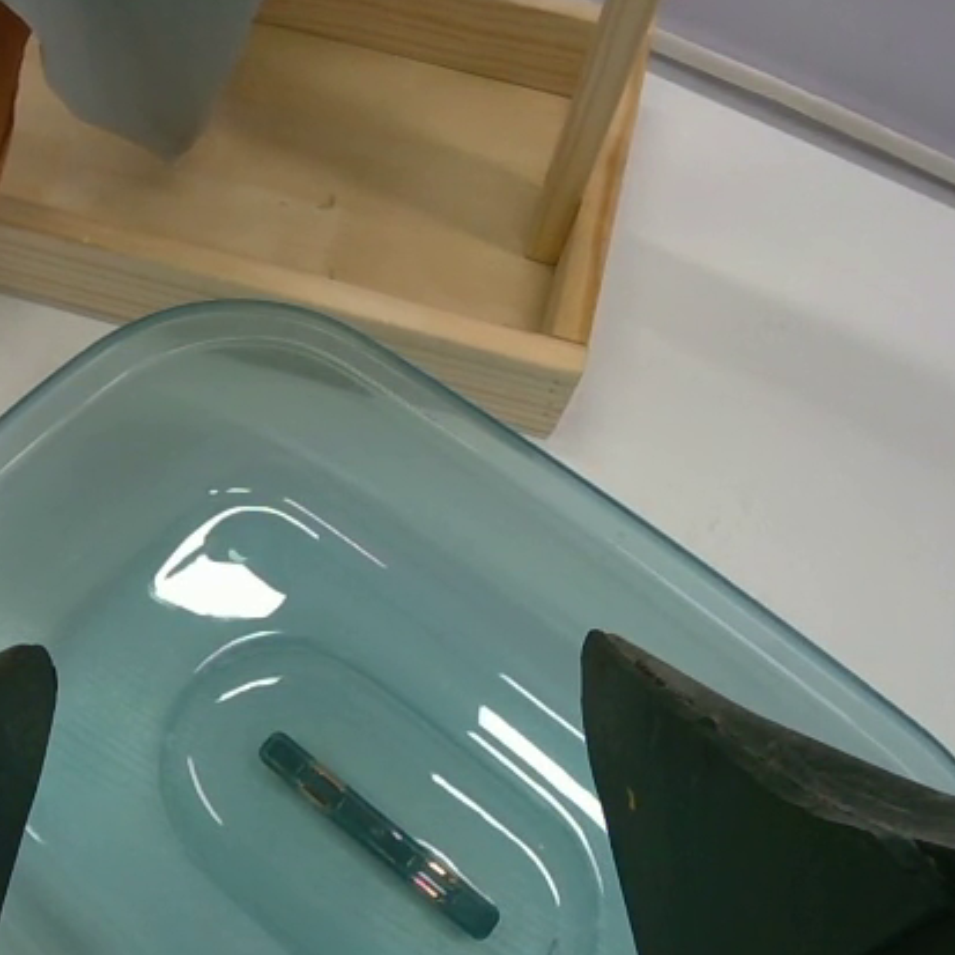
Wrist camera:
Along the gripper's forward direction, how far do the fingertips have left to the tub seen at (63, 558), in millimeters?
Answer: 140mm from the fingertips.
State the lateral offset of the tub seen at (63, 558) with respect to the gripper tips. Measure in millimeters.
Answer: From here, 103mm to the left.
